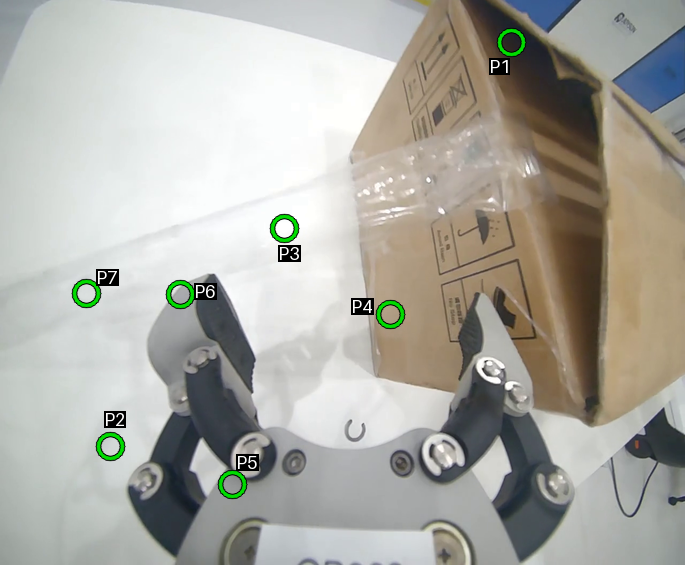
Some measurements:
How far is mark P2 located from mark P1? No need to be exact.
35 cm.

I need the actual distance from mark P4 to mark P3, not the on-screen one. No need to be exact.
12 cm.

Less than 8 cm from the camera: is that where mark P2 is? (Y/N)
N.

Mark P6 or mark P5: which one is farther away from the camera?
Mark P6.

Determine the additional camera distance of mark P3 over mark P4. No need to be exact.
3 cm.

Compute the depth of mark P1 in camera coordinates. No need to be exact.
13 cm.

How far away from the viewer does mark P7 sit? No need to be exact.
17 cm.

